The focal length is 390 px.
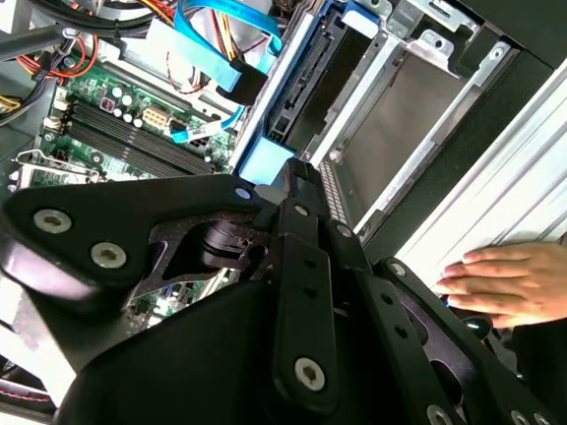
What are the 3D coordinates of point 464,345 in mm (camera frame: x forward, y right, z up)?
(100, 46, -34)

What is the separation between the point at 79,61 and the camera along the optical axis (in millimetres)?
305

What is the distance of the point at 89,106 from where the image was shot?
32.1 centimetres

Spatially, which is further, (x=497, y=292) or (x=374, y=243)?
(x=497, y=292)

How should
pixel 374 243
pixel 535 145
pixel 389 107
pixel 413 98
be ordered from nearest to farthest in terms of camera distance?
pixel 374 243
pixel 413 98
pixel 389 107
pixel 535 145

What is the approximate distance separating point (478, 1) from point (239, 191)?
12.7 cm

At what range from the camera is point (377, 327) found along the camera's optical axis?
3.39 inches

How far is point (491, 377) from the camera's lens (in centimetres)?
9.2

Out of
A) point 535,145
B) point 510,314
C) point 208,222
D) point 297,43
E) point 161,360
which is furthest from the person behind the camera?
point 510,314

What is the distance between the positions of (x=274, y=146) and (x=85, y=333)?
0.150m

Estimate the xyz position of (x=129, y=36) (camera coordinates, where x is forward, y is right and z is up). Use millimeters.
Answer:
(270, -109, 124)

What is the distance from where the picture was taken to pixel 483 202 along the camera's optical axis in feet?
1.336

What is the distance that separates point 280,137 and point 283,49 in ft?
0.176

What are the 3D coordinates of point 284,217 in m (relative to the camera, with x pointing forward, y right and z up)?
(0.114, 0.000, -0.002)

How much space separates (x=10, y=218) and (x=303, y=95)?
0.153 m

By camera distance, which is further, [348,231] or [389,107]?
[389,107]

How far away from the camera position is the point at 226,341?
0.073m

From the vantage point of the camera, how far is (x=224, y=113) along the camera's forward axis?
34.3 centimetres

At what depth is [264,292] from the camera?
0.090m

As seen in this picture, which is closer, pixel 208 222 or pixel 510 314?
pixel 208 222

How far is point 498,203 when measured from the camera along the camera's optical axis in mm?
408

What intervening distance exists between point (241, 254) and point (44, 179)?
1.082 ft

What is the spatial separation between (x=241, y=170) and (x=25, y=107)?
0.743 feet
